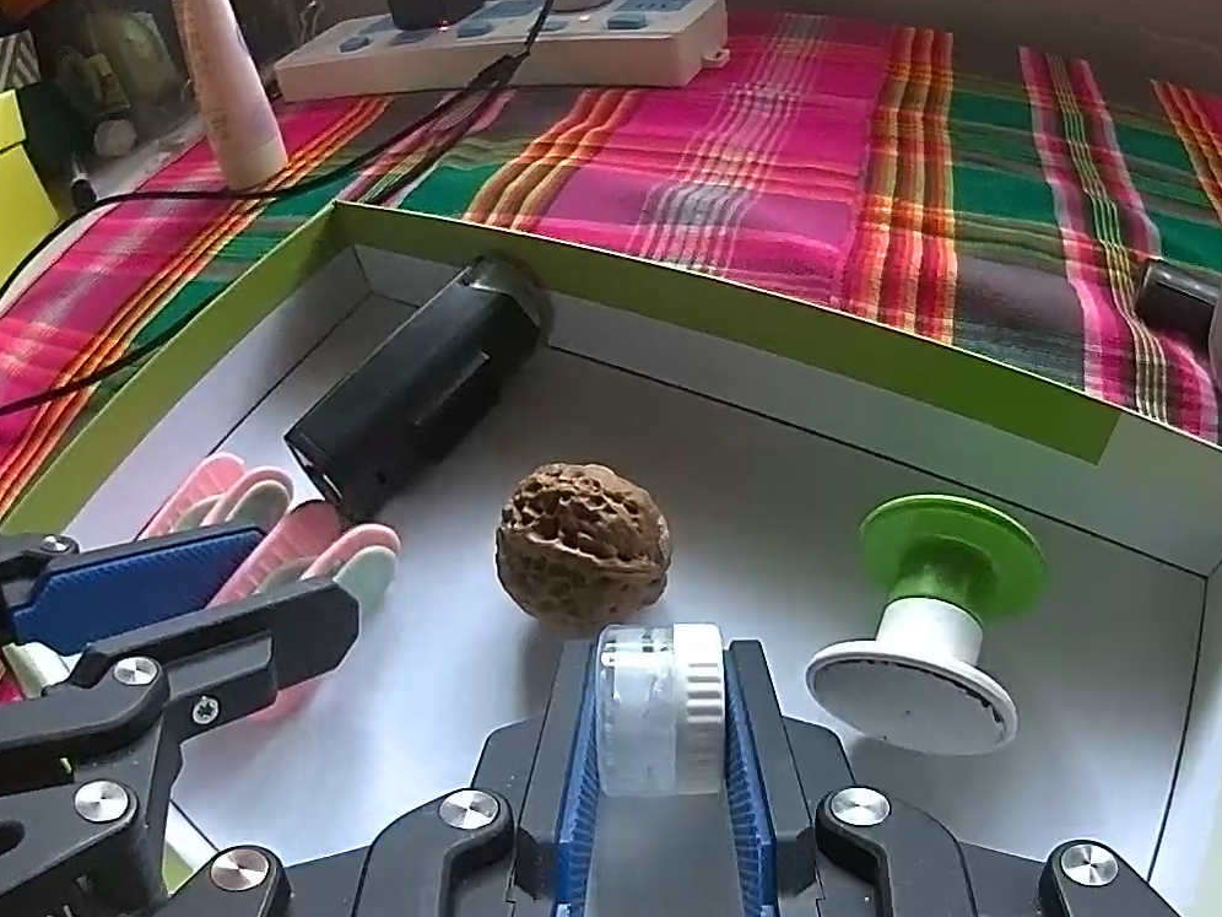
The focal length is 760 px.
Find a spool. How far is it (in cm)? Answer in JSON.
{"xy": [955, 567], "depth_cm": 11.1}
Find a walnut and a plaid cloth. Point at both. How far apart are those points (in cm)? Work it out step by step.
Walnut: pixel (580, 539), depth: about 12.4 cm
Plaid cloth: pixel (893, 151), depth: about 24.8 cm
Gap in the image plane: about 16.2 cm
Depth gap = 24.8 - 12.4 = 12.4 cm
Total distance = sqrt(gap in the image plane^2 + depth gap^2) = sqrt(16.2^2 + 12.4^2) = 20.4 cm
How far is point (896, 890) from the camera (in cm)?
6.4
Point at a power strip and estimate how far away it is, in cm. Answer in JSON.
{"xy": [642, 41], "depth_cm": 28.5}
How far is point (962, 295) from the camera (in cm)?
18.6
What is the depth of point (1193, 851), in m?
0.085
